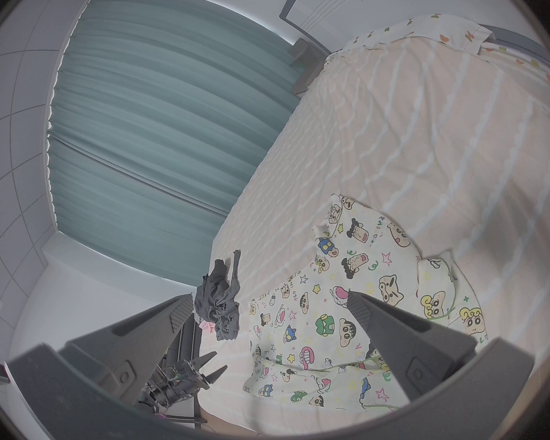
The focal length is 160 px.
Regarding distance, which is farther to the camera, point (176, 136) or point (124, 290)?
point (124, 290)

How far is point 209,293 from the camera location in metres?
0.801

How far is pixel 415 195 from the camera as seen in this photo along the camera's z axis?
0.819 ft

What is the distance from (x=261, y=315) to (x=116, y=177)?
191.5 centimetres

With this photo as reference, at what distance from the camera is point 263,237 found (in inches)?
28.80

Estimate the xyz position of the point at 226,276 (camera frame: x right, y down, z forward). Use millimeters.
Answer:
(-290, 344, 953)

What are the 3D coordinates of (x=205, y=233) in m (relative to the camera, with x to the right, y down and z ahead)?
(-0.845, 0.174, 1.898)

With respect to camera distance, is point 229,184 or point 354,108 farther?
point 229,184

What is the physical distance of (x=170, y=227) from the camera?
68.34 inches

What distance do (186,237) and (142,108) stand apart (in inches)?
58.40

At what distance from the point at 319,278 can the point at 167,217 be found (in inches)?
72.79

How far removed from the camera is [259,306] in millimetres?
540

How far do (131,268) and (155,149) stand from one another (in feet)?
6.378

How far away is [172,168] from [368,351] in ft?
5.862

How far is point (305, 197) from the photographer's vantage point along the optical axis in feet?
1.839

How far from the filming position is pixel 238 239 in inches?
39.47

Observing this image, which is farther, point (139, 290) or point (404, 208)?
point (139, 290)

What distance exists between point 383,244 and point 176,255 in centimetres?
236.3

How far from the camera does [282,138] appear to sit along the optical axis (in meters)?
1.017

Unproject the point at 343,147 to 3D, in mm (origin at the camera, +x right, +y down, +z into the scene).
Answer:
(209, -213, 449)

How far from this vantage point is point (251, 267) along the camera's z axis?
727 mm

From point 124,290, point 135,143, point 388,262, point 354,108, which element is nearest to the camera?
point 388,262

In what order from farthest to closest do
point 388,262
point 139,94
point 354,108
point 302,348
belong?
point 139,94 → point 354,108 → point 302,348 → point 388,262
